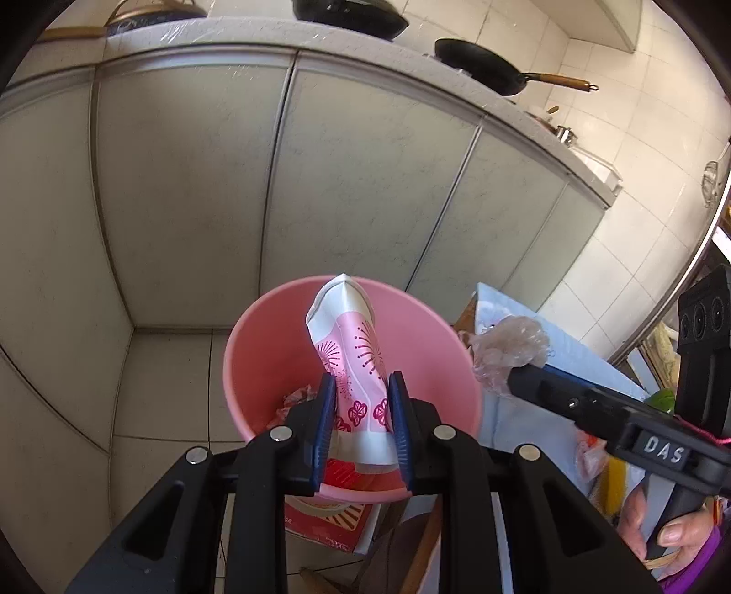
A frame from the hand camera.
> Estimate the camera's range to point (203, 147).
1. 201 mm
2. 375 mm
2
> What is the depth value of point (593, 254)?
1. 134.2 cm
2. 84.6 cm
2
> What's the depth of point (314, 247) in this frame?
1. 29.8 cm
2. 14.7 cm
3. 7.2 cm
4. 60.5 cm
4
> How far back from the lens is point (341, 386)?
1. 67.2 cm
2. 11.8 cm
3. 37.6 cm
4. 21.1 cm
2
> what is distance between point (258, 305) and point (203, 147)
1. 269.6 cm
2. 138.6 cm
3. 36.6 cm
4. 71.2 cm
3
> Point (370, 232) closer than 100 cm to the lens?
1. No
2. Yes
2
